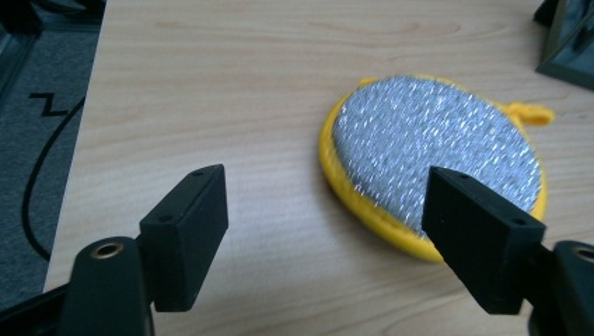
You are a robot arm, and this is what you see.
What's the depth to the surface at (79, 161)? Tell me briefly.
Roughly 159 mm.

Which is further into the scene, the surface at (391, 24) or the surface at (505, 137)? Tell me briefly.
The surface at (391, 24), it's more distant.

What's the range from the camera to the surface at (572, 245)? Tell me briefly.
I'd say 65 mm.

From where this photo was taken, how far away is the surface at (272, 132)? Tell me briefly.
Roughly 186 mm.

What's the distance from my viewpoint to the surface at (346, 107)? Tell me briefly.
Estimated at 168 mm.

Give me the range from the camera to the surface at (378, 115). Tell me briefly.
I'd say 165 mm.

